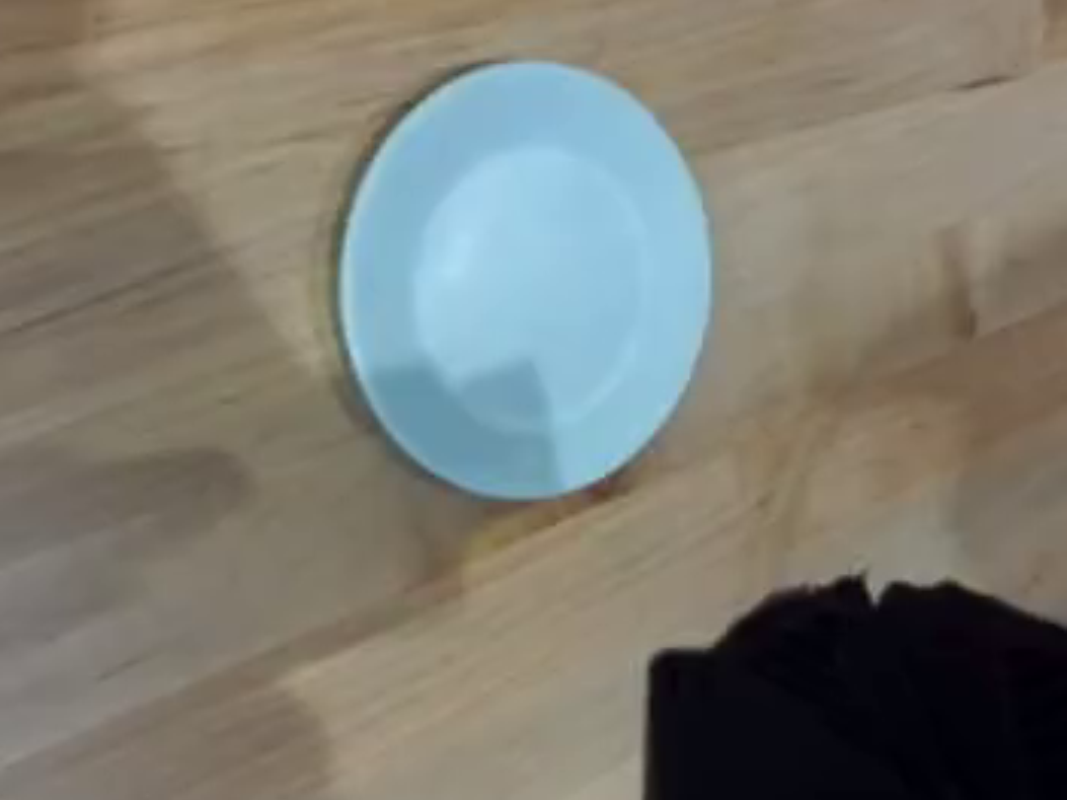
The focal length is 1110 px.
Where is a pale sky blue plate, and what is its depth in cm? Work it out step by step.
Pixel: (524, 260)
Edge pixels: (525, 65), (525, 497)
Size in pixels = 497 − 65 = 432 px
Actual size ≈ 11.4 cm
Distance = focal length × actual size ÷ size in pixels = 1110 × 11.4 ÷ 432 = 29.3 cm
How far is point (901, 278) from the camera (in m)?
0.39
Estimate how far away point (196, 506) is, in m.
0.27
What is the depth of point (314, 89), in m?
0.26
